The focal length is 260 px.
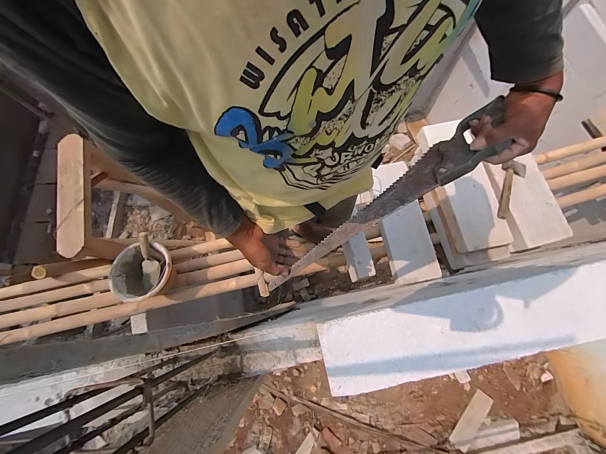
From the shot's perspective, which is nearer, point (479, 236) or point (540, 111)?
point (540, 111)

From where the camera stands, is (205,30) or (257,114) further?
(257,114)

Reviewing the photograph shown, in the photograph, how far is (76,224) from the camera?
1025mm

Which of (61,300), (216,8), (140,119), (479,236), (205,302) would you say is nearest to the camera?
(216,8)

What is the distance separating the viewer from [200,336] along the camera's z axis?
1.139ft

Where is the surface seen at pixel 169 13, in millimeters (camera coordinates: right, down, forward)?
(-68, -109, 131)

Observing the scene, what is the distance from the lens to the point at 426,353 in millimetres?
264

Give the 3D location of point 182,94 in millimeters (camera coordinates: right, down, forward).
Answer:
(-80, -87, 169)

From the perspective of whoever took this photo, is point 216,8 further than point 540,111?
No

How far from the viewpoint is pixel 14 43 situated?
14.6 centimetres

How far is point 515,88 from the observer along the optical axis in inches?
15.21

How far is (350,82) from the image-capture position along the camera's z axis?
19.4 cm

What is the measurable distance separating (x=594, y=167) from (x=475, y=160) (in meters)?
1.965

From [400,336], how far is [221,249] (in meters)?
1.263

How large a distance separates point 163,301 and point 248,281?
427mm

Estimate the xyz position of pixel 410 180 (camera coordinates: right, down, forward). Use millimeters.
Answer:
(190, -83, 456)

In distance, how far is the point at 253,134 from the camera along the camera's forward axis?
0.668ft

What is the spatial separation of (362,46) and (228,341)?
1.554 ft

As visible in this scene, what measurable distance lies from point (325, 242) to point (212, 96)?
376mm

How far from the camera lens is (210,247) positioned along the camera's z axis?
1393 millimetres

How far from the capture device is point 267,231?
509mm

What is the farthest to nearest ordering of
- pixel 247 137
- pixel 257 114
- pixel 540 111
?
pixel 540 111 → pixel 247 137 → pixel 257 114

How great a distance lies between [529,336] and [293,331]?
33.1 centimetres
